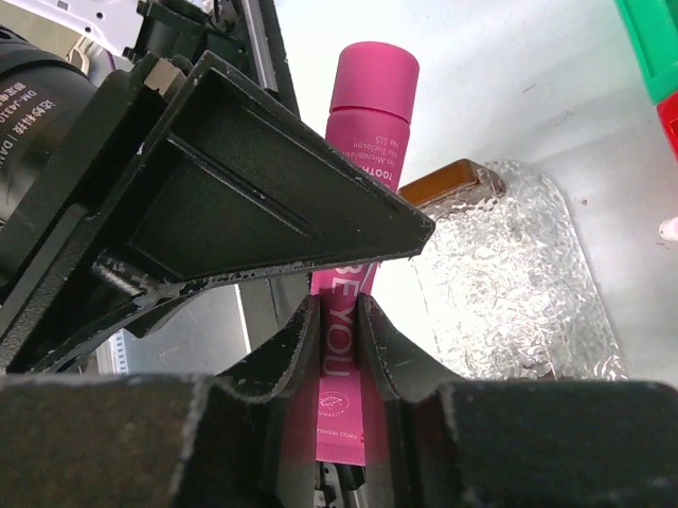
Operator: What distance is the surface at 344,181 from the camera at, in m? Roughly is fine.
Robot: That's 0.12 meters.
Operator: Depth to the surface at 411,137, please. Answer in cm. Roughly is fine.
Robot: Roughly 40 centimeters.
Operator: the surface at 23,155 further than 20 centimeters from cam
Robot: No.
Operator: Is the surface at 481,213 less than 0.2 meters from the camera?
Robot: No.
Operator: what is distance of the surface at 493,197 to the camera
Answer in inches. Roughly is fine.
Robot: Its depth is about 13 inches.
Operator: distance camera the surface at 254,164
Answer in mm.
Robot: The depth is 121 millimeters.
